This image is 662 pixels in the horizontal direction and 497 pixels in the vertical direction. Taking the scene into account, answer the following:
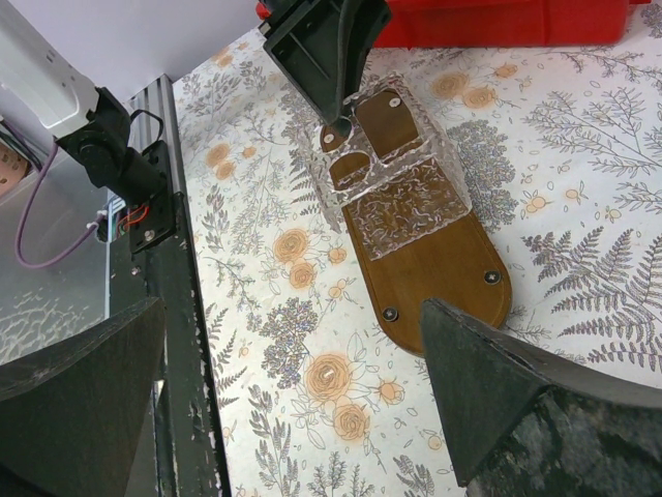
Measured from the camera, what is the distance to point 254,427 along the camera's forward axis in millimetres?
373

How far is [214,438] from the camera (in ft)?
1.251

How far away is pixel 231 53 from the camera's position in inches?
28.62

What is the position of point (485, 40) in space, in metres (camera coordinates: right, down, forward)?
(0.159, -0.215, 0.479)

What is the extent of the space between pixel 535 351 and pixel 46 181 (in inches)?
35.55

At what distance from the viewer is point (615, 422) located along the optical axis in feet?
0.204

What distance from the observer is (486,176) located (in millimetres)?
408

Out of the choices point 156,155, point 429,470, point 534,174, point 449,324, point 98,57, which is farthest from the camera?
point 98,57

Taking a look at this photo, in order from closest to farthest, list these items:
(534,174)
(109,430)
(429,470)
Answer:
(109,430) → (429,470) → (534,174)

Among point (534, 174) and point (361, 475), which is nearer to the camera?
point (361, 475)

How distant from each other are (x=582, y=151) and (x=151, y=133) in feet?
1.961

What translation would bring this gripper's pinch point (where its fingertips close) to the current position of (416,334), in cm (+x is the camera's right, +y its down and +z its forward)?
(7.5, 4.3, 18.2)

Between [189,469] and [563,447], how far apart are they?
1.236 feet

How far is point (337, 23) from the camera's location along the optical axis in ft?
1.131

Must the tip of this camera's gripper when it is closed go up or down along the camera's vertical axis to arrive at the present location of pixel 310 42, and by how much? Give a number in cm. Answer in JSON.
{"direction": "up", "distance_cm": 18.0}

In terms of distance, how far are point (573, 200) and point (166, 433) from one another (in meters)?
0.404

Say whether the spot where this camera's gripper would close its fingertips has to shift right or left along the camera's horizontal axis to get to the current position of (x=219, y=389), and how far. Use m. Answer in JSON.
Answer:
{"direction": "left", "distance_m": 0.090}

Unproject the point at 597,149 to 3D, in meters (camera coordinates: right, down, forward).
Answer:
(0.214, -0.080, 0.379)

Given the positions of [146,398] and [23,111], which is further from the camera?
[23,111]

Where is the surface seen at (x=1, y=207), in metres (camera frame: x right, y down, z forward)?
(-0.638, -0.080, 0.810)

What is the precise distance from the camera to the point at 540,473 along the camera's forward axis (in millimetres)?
80

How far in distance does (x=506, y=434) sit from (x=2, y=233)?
913 mm

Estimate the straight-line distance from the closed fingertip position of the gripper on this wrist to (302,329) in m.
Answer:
0.261

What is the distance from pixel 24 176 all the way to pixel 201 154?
47.5cm

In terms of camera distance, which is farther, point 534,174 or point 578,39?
point 578,39

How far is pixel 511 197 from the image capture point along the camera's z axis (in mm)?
388

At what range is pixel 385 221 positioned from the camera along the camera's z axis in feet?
1.278
